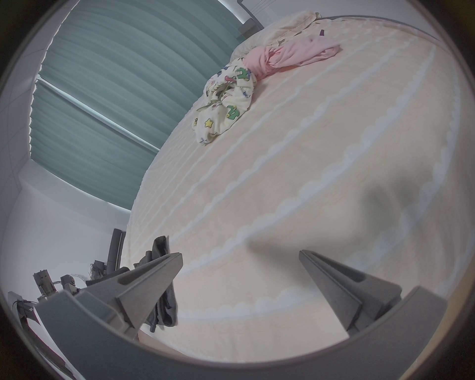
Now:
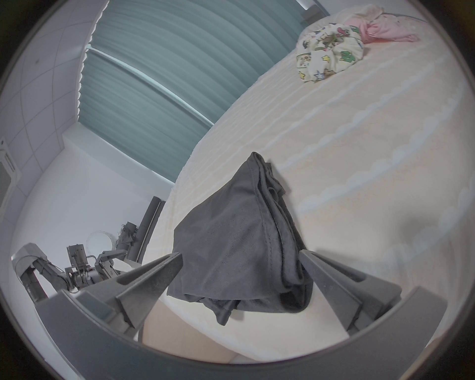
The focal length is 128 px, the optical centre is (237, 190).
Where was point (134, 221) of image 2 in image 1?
[101, 259]
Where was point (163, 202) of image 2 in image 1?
[124, 233]
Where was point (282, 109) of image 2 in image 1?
[182, 174]
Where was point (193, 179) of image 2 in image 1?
[139, 223]
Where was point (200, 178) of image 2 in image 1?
[142, 224]
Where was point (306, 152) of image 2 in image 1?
[180, 232]
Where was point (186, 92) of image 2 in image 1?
[127, 121]
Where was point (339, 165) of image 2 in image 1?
[189, 251]
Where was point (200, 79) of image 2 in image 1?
[139, 107]
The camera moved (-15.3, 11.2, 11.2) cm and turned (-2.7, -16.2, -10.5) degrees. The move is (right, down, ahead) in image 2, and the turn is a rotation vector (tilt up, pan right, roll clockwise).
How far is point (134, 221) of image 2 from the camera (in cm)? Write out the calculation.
Same point in image 1: (101, 259)
Lens distortion: too large to triangulate
Estimated depth ≈ 183.8 cm
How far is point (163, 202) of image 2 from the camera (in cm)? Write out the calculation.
Same point in image 1: (124, 233)
Lens distortion: too large to triangulate
Estimated depth ≈ 222.5 cm
